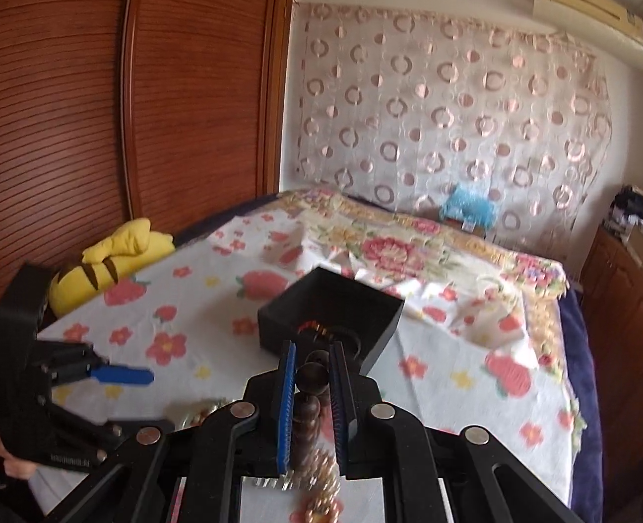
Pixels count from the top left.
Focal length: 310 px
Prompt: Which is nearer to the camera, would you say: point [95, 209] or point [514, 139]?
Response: Point [95, 209]

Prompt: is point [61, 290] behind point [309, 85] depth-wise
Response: No

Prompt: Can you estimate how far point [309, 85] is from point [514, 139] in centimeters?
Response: About 152cm

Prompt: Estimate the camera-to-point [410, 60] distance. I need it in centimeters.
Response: About 169cm

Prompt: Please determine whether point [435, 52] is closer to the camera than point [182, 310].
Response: No

